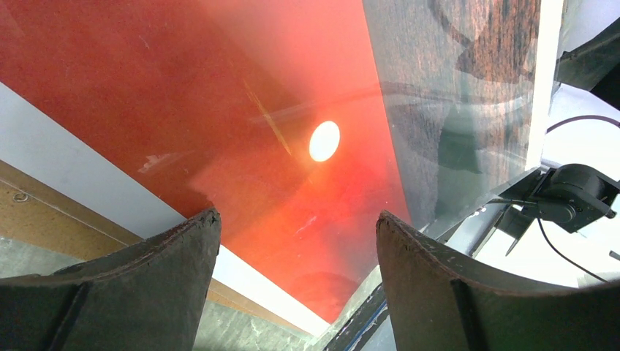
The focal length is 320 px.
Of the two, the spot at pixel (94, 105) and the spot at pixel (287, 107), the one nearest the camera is the spot at pixel (94, 105).
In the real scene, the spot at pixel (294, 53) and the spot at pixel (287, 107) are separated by 24 millimetres, point to point.
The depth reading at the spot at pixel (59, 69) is 86 millimetres.
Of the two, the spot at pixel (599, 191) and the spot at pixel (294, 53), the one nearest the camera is the spot at pixel (294, 53).
